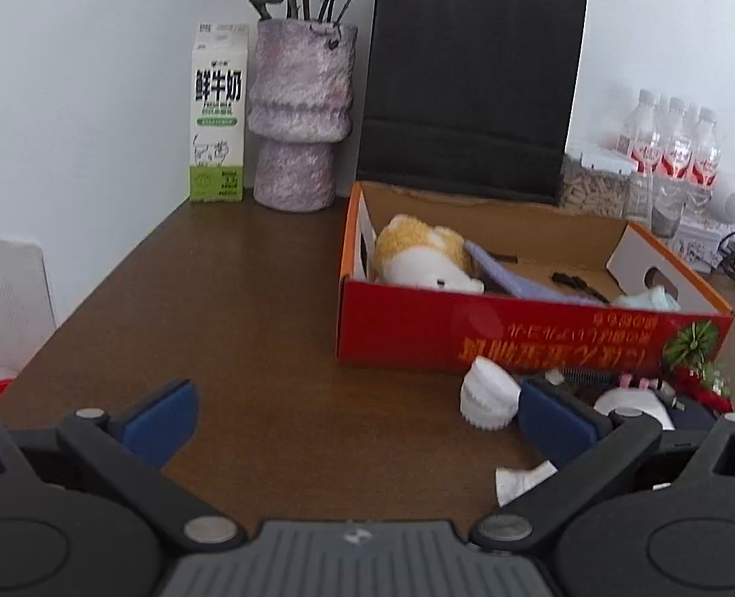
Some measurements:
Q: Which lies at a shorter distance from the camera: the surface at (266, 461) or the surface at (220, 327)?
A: Pretty sure it's the surface at (266, 461).
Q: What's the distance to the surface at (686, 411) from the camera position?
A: About 29.1 cm.
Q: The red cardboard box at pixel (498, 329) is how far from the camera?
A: Depth: 34.1 cm.
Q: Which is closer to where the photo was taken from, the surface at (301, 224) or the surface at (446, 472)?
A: The surface at (446, 472) is the nearer one.
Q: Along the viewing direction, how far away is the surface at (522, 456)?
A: The camera is 29.6 cm from the surface at (522, 456).
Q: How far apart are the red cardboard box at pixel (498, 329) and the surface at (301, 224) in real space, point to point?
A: Roughly 32.7 cm.
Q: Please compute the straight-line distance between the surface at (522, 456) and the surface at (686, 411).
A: ~12.4 cm
